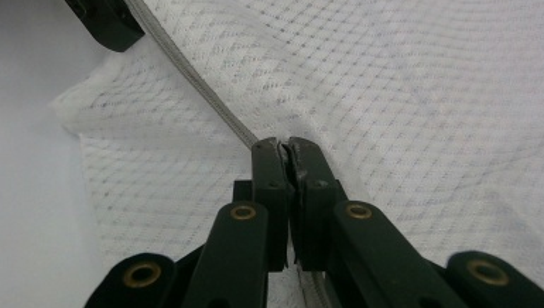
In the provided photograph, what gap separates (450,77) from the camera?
0.147 m

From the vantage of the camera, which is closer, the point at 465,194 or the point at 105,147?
the point at 465,194

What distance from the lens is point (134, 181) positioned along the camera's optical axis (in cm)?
14.5

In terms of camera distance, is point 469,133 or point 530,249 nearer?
point 530,249

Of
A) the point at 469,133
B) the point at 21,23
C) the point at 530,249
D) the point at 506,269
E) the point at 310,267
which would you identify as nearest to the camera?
the point at 506,269

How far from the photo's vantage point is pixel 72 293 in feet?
0.426

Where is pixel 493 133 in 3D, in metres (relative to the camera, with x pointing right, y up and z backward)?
(0.096, 0.009, -0.134)

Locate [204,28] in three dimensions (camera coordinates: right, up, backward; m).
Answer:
(-0.026, 0.049, -0.118)

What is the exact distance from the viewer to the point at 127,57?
0.155 m

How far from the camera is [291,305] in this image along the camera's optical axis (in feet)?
0.314

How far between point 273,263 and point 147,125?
0.104 metres

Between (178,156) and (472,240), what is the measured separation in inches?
5.12

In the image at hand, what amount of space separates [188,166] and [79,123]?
67mm

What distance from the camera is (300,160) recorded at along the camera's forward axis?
0.290 ft

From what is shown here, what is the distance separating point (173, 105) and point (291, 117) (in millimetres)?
62

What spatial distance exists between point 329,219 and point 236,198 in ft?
0.086

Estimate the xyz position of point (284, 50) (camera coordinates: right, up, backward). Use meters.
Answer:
(0.006, 0.051, -0.150)

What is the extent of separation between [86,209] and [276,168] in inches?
4.30

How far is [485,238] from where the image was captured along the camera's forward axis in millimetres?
119

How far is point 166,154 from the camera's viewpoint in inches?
5.88

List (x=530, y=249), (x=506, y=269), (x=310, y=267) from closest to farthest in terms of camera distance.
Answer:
(x=506, y=269), (x=310, y=267), (x=530, y=249)

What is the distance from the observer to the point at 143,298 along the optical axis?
0.166 ft

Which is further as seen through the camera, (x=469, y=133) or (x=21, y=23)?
(x=21, y=23)
